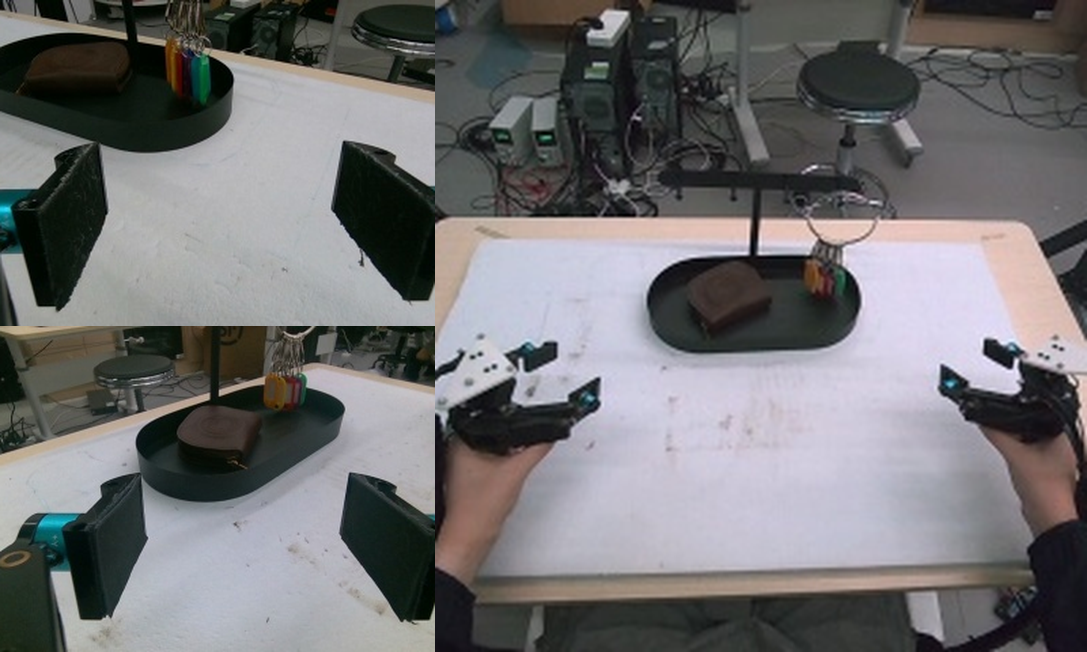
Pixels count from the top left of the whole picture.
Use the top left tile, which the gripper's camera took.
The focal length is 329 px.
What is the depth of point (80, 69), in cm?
34.2
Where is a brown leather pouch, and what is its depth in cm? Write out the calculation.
Location: (78, 66)
Edge pixels: (30, 67), (130, 67)
Size in the image = 130 - 30 = 100 px
True size ≈ 10.7 cm
Distance = focal length · true size / size in the image = 329 · 10.7 / 100 = 35.2 cm
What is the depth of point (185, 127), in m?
0.268
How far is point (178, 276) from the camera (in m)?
0.191
